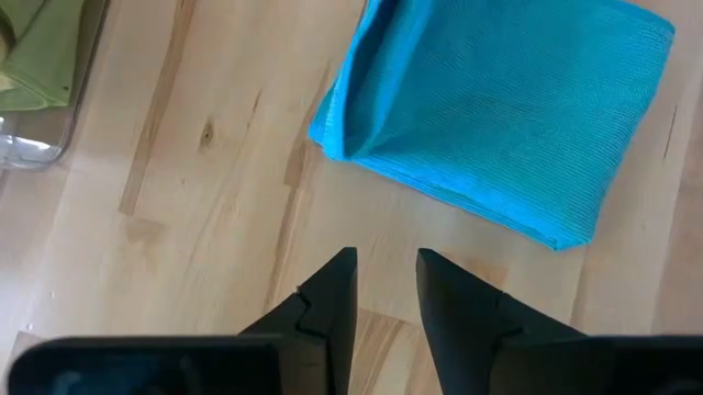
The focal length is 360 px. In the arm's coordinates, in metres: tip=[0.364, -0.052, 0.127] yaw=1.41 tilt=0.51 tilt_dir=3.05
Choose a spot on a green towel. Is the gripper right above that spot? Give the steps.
Green towel: at (37, 66)
Going straight down, the gripper lands at: (378, 260)
Error right in the picture ≈ -0.213 m
Error up in the picture ≈ 0.120 m
Picture right, in the arm's axes = (cos(yaw), sin(yaw)) = (cos(1.41), sin(1.41)) = (0.160, 0.987)
Picture up, in the arm's axes = (-sin(yaw), cos(yaw)) = (-0.987, 0.160)
Move = error right · picture right + error up · picture up = -0.213 · (0.160, 0.987) + 0.120 · (-0.987, 0.160) = (-0.153, -0.191) m
Target = tip + move = (0.364, -0.052) + (-0.153, -0.191) = (0.211, -0.243) m
Distance to move = √((-0.153)² + (-0.191)²) = 0.245 m
Lined up (within 0.02 m)? 0.245 ≥ 0.02, so no
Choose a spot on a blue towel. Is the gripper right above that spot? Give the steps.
Blue towel: at (487, 102)
Going straight down, the gripper lands at: (378, 260)
Error right in the picture ≈ 0.065 m
Error up in the picture ≈ 0.094 m
Picture right, in the arm's axes = (cos(yaw), sin(yaw)) = (cos(1.41), sin(1.41)) = (0.160, 0.987)
Picture up, in the arm's axes = (-sin(yaw), cos(yaw)) = (-0.987, 0.160)
Move = error right · picture right + error up · picture up = 0.065 · (0.160, 0.987) + 0.094 · (-0.987, 0.160) = (-0.082, 0.079) m
Target = tip + move = (0.364, -0.052) + (-0.082, 0.079) = (0.282, 0.027) m
Distance to move = √((-0.082)² + 0.079²) = 0.114 m
Lined up (within 0.02 m)? 0.114 ≥ 0.02, so no
